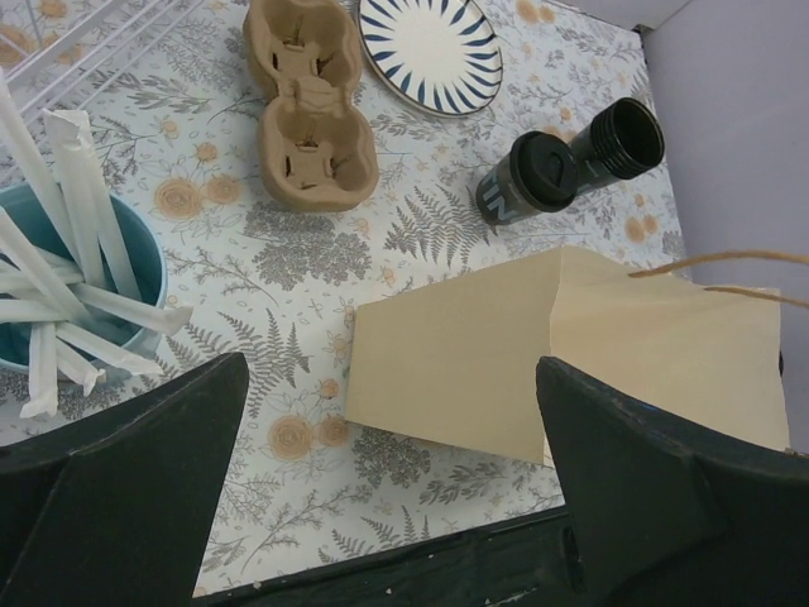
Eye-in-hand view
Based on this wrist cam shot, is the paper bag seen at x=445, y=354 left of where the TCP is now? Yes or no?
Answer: no
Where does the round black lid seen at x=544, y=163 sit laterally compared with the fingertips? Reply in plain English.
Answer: 15.4 centimetres right.
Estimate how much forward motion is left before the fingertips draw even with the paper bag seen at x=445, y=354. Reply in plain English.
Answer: 11.1 centimetres forward.
